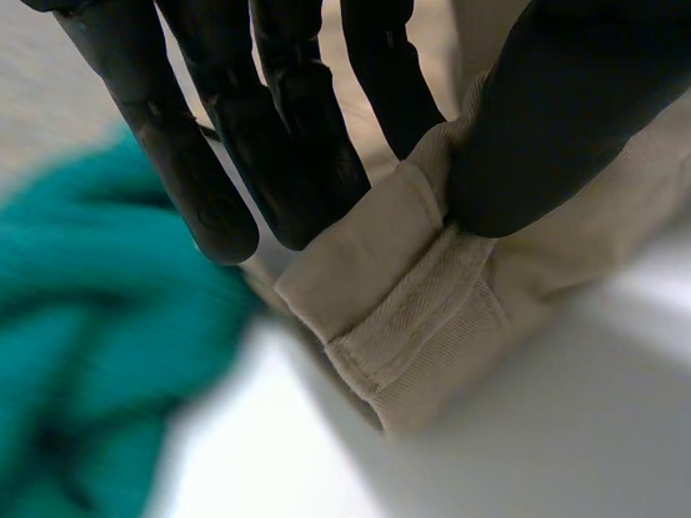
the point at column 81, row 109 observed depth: 56.7 centimeters
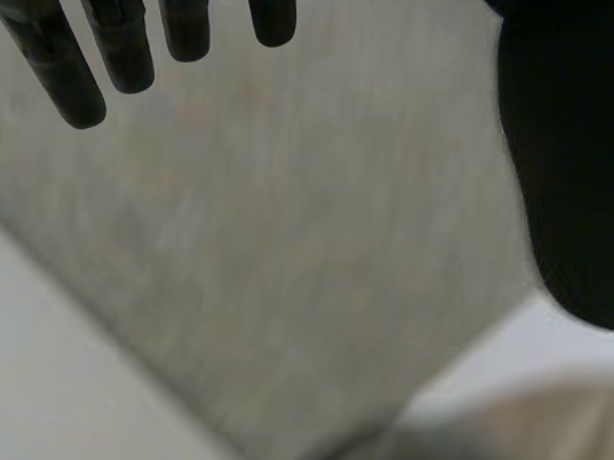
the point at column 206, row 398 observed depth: 61.7 centimeters
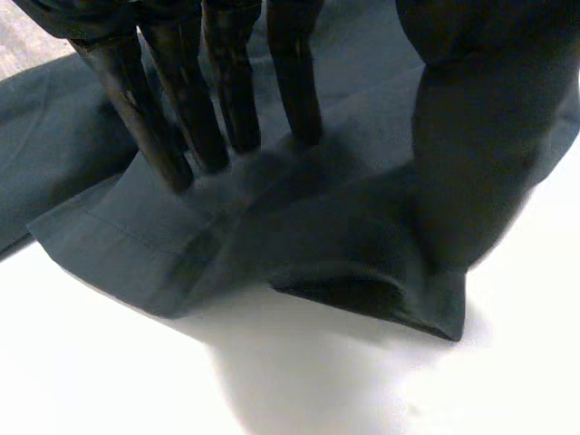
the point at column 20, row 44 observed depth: 59.9 centimeters
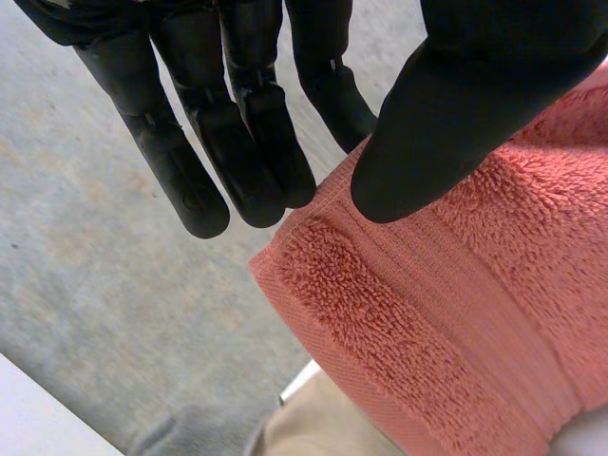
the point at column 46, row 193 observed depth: 57.5 centimeters
